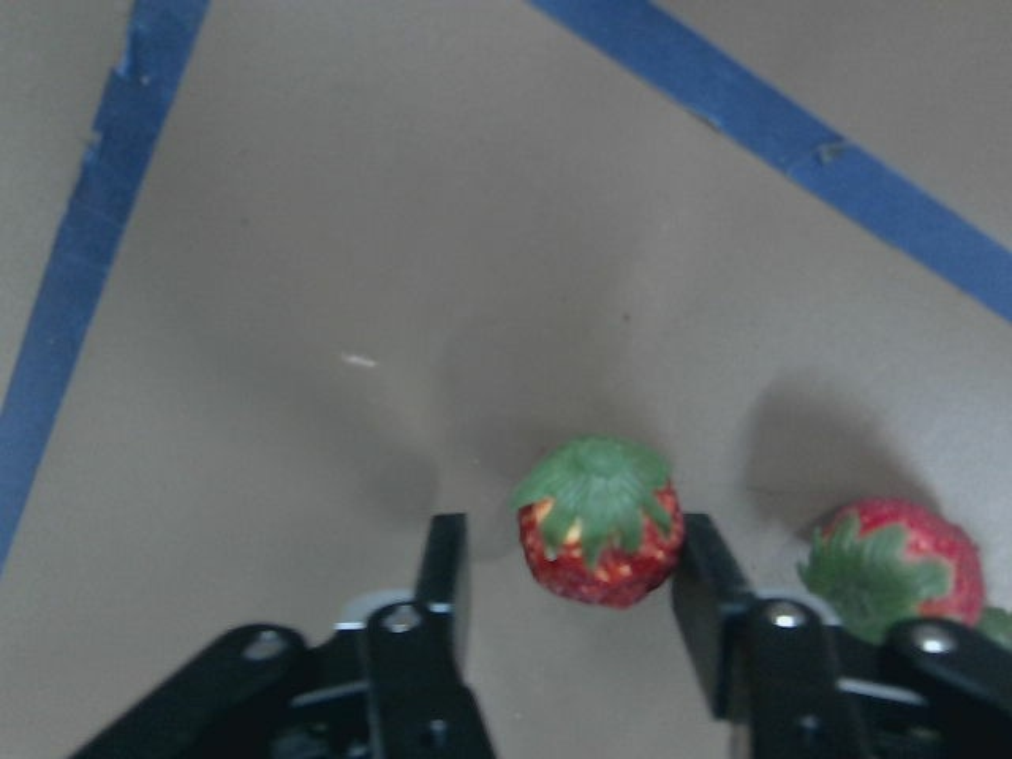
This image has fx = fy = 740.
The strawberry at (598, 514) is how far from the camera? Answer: ~12.9 cm
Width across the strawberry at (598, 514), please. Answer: ~2.9 cm
